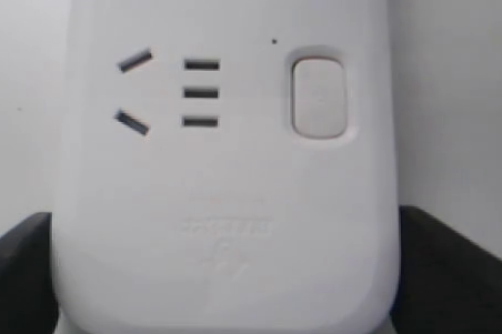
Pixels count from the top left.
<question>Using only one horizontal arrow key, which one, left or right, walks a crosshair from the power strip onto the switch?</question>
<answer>right</answer>
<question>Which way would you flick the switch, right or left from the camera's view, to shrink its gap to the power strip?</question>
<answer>left</answer>
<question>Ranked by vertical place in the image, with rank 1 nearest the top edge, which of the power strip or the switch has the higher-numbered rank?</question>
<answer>the power strip</answer>
